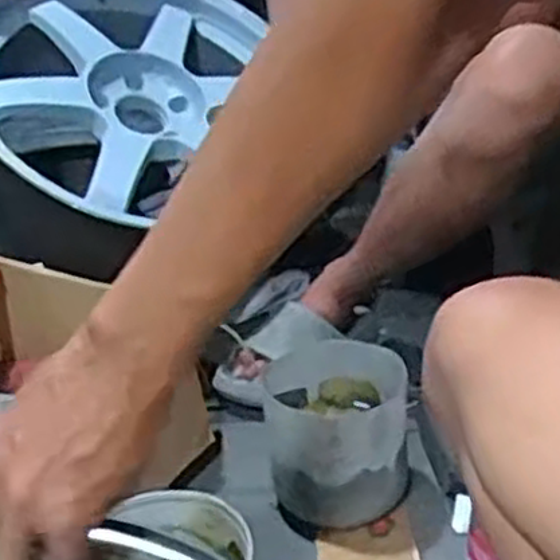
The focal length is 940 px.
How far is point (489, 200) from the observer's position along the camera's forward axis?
0.981 metres

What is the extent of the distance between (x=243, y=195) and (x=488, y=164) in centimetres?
54.7

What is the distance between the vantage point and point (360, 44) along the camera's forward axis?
0.387m

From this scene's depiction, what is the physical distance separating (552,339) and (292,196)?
0.171 meters

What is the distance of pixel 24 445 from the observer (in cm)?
45.5

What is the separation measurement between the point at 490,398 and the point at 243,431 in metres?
0.650

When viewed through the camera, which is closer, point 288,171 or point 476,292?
point 288,171

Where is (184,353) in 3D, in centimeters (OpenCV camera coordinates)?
(-4.6, 3.5, 44.5)

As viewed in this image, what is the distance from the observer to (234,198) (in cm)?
41.7

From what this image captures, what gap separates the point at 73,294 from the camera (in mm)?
1073

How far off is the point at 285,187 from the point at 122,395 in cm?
12.8

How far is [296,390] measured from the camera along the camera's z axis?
104.0cm

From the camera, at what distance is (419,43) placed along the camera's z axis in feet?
1.276

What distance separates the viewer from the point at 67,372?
0.459 metres

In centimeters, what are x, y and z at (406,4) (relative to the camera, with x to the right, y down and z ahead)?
(4.7, -10.4, 37.7)

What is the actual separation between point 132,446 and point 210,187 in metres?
0.133

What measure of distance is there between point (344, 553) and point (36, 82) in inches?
27.24

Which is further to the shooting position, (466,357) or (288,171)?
(466,357)

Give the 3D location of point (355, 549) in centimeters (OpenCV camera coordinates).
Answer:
(7.8, 28.0, 95.6)

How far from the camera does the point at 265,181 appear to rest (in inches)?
16.27
